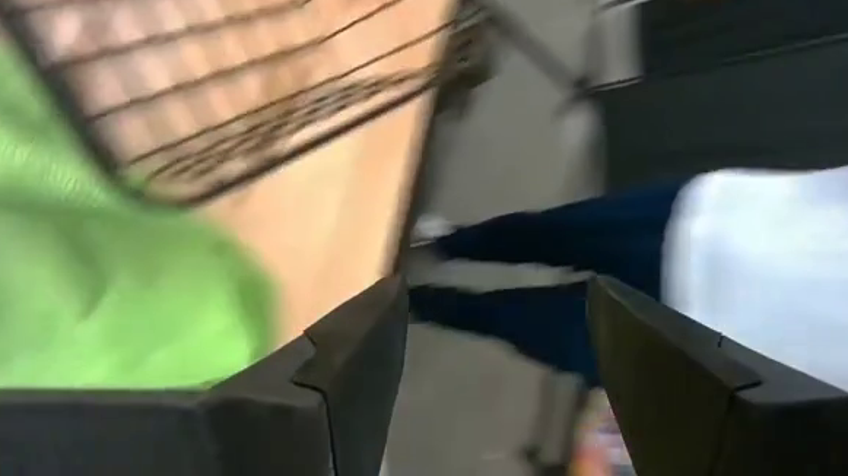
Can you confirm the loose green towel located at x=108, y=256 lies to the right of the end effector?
nope
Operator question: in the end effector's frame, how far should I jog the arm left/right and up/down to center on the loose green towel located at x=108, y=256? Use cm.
left by 20; down by 5
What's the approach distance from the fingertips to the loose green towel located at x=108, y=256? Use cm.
13
